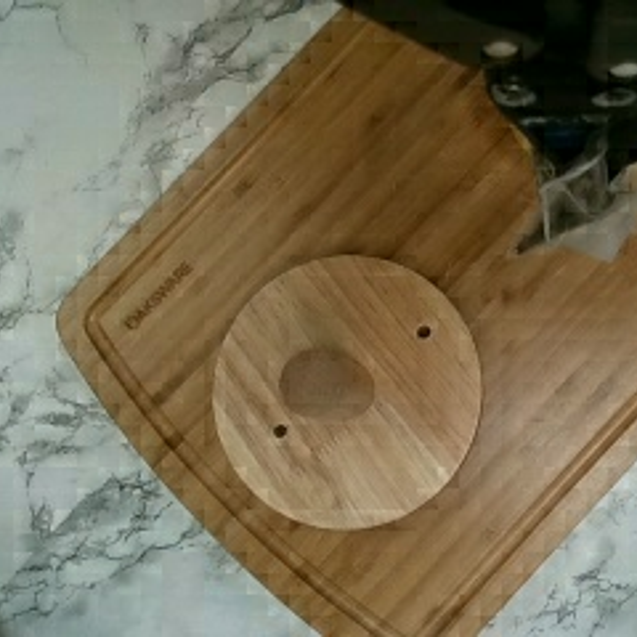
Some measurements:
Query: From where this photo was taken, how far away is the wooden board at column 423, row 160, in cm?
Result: 46 cm
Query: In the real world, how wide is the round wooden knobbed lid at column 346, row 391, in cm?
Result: 14 cm
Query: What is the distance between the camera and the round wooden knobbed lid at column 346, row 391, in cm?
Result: 37 cm
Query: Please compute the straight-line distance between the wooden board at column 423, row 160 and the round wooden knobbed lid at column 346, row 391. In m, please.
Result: 0.15 m
